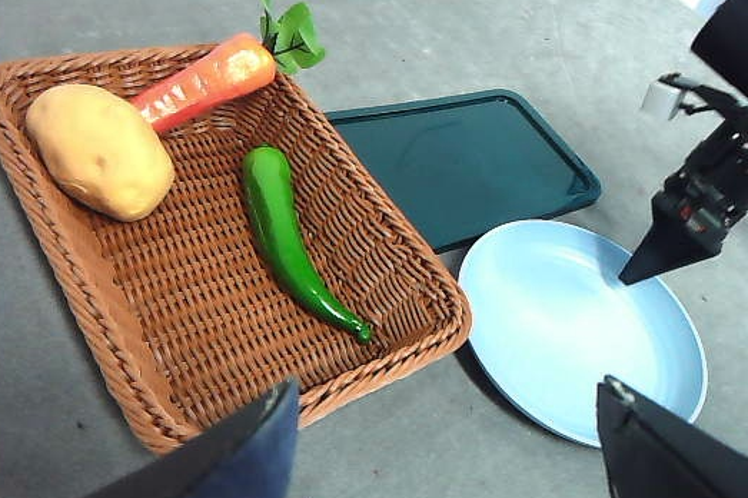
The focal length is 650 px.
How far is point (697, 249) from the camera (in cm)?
47.7
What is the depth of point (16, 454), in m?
0.317
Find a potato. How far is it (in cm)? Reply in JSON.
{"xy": [97, 148], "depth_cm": 36.8}
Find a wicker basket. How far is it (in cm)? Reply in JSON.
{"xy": [110, 339], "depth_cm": 30.5}
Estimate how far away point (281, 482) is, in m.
0.117
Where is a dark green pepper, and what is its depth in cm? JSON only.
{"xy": [285, 233], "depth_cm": 41.2}
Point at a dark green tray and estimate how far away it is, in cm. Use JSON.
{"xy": [459, 159], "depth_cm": 57.5}
